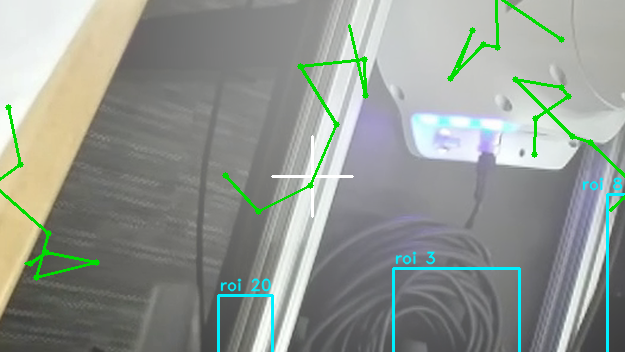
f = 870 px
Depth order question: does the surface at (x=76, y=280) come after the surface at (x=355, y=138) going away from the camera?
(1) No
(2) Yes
2
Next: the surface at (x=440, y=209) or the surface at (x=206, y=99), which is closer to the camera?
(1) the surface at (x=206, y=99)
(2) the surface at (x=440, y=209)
2
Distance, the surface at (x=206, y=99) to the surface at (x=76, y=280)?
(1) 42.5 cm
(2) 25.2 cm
1
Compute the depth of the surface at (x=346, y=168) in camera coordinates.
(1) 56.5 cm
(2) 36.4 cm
1
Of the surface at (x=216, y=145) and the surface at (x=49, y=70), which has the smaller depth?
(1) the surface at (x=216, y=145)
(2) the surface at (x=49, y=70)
2
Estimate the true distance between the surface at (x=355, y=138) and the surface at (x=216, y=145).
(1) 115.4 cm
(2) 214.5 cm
1
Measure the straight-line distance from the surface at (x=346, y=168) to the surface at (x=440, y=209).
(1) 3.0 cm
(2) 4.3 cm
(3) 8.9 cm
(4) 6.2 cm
3
